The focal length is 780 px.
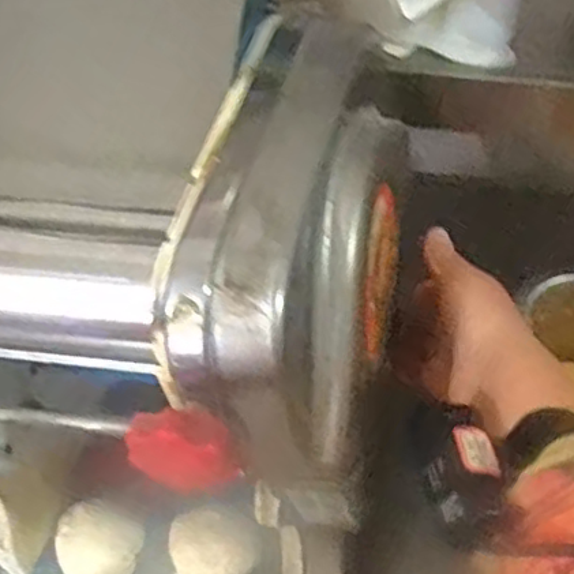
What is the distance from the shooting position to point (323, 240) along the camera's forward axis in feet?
1.12

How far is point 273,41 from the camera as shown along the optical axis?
16.56 inches

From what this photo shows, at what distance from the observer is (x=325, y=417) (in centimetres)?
35.5

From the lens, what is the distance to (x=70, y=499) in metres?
0.62

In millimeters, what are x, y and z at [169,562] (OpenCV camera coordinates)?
(-89, 210, 585)

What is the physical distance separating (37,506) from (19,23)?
1.092ft

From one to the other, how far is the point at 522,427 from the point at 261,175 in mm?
168

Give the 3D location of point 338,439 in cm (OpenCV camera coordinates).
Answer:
(2.4, 7.2, 36.1)

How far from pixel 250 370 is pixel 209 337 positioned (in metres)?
0.02

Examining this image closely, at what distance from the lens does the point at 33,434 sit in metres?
0.58

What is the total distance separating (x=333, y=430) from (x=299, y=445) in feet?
0.06

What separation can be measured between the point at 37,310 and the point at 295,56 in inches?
7.02

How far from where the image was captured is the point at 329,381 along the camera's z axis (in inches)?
13.94

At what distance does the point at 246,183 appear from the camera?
346mm

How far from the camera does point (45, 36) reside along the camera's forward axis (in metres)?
0.49

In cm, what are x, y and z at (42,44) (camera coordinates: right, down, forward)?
(-13.3, -13.2, 48.6)

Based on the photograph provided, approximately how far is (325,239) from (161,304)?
7.6 cm

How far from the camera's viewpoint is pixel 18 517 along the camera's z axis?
58.8 cm
